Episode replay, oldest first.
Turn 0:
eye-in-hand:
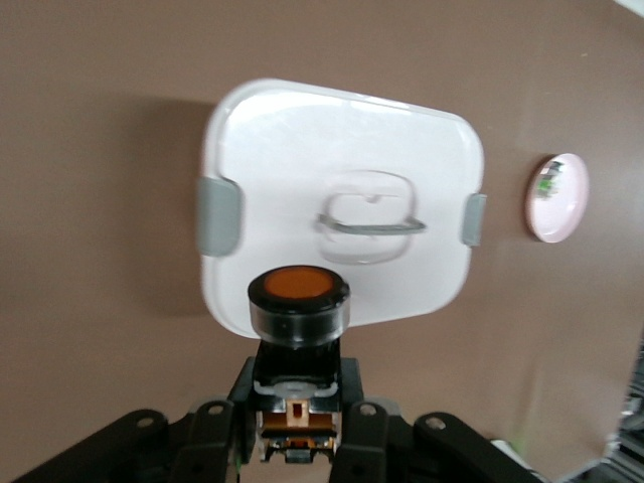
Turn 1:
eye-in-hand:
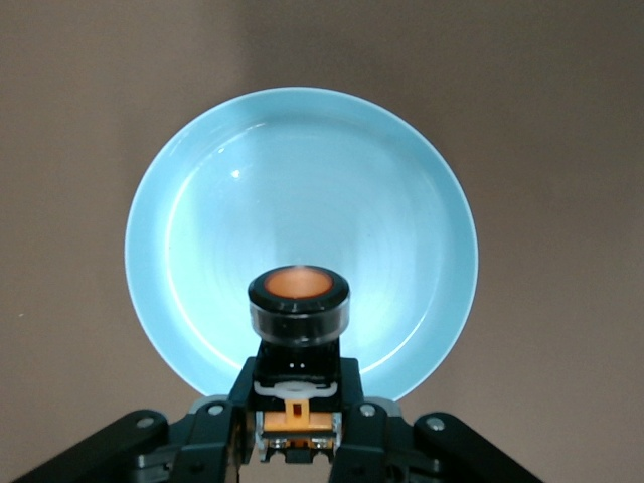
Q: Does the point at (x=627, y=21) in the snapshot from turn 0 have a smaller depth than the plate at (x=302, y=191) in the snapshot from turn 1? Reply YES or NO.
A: NO
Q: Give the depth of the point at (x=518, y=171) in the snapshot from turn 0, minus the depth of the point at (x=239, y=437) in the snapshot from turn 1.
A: 24.3 inches
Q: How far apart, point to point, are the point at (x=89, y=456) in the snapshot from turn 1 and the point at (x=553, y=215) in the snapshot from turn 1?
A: 9.0 inches
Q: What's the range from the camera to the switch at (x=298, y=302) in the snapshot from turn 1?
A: 4.8 inches
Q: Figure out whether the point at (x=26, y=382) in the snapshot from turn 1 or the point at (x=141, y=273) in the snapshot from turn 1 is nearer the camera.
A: the point at (x=141, y=273) in the snapshot from turn 1
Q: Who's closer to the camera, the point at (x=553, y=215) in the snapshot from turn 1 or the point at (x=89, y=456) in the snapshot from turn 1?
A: the point at (x=89, y=456) in the snapshot from turn 1
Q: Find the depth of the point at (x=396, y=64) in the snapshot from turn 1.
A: 7.8 inches
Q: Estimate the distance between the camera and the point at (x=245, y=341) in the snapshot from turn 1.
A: 8.9 inches
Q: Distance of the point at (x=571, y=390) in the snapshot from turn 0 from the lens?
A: 40.5 inches
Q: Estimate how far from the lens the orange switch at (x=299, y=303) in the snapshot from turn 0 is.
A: 4.8 inches
